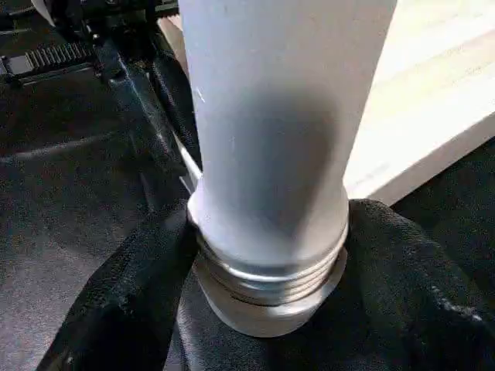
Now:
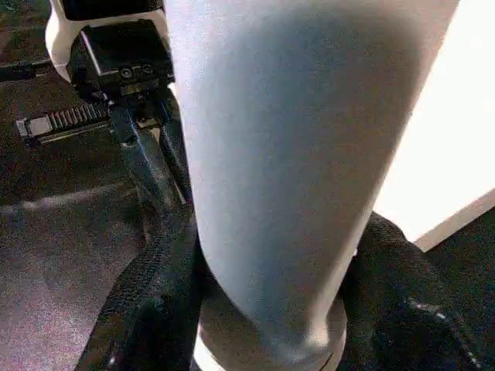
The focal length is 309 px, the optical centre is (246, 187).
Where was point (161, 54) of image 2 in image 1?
out of view
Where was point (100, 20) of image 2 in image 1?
out of view
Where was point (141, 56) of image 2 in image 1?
out of view
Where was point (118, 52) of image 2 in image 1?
out of view
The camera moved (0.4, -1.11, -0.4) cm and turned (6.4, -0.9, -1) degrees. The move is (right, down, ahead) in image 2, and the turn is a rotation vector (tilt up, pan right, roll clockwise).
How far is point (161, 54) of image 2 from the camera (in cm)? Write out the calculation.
In image 1: out of view, so can't triangulate
Depth ≈ 13.9 cm
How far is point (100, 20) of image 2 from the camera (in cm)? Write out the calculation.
In image 1: out of view, so can't triangulate
Depth ≈ 13.1 cm
